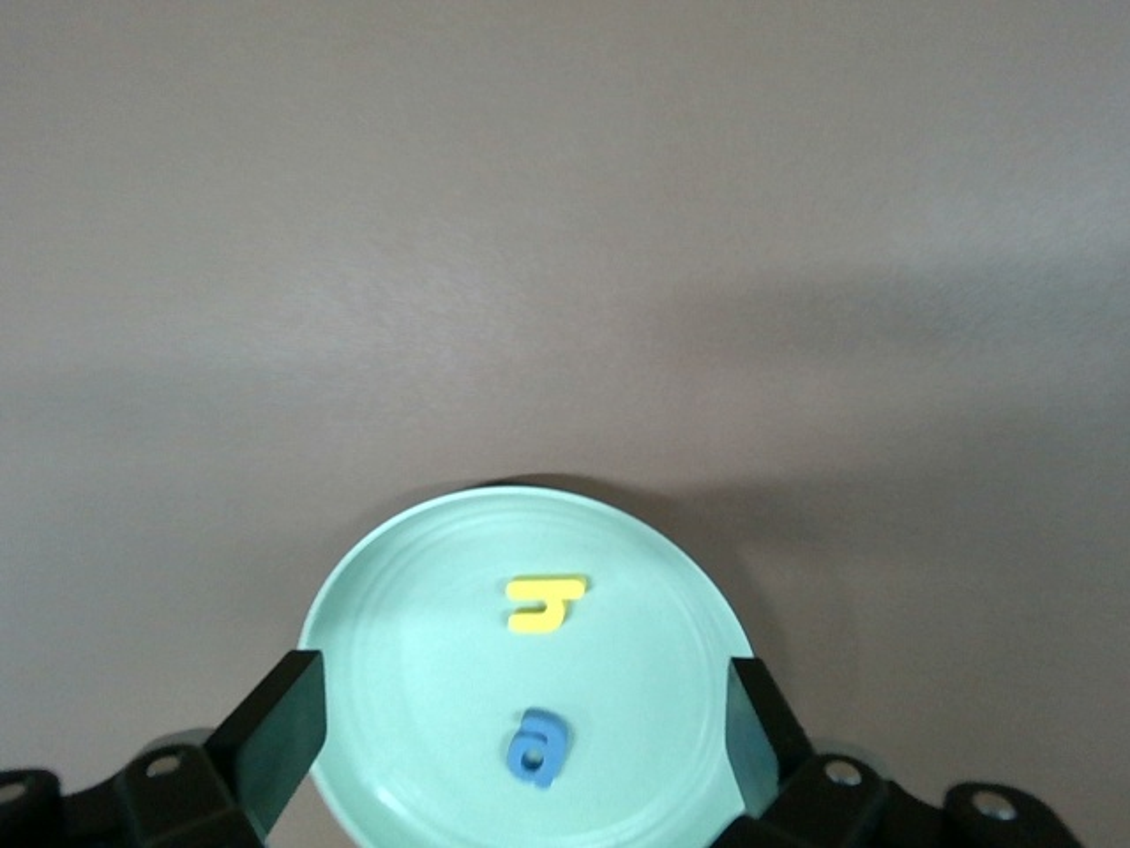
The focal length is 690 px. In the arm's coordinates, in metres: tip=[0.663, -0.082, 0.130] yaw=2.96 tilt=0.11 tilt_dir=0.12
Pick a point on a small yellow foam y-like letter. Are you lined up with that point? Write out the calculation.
Small yellow foam y-like letter: pixel (551, 590)
Spot straight below the gripper: (578, 540)
Gap right in the picture ≈ -0.012 m
Gap up in the picture ≈ -0.022 m
Picture right, in the arm's axes = (cos(yaw), sin(yaw)) = (cos(2.96), sin(2.96)) = (-0.984, 0.181)
Picture up, in the arm's axes = (-sin(yaw), cos(yaw)) = (-0.181, -0.984)
Move = gap right × picture right + gap up × picture up = -0.012 × (-0.984, 0.181) + (-0.022) × (-0.181, -0.984) = (0.016, 0.019) m
Goal = tip + move = (0.663, -0.082) + (0.016, 0.019) = (0.679, -0.063) m
Length of the move = √(0.016² + 0.019²) = 0.025 m
Lined up (within 0.02 m)? 0.025 ≥ 0.02, so no
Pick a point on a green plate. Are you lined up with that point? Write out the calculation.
Green plate: pixel (433, 684)
Spot straight below the gripper: (578, 540)
Gap right in the picture ≈ -0.069 m
Gap up in the picture ≈ -0.071 m
Picture right, in the arm's axes = (cos(yaw), sin(yaw)) = (cos(2.96), sin(2.96)) = (-0.984, 0.181)
Picture up, in the arm's axes = (-sin(yaw), cos(yaw)) = (-0.181, -0.984)
Move = gap right × picture right + gap up × picture up = -0.069 × (-0.984, 0.181) + (-0.071) × (-0.181, -0.984) = (0.081, 0.057) m
Goal = tip + move = (0.663, -0.082) + (0.081, 0.057) = (0.744, -0.025) m
Length of the move = √(0.081² + 0.057²) = 0.099 m
Lined up (within 0.02 m)? 0.099 ≥ 0.02, so no
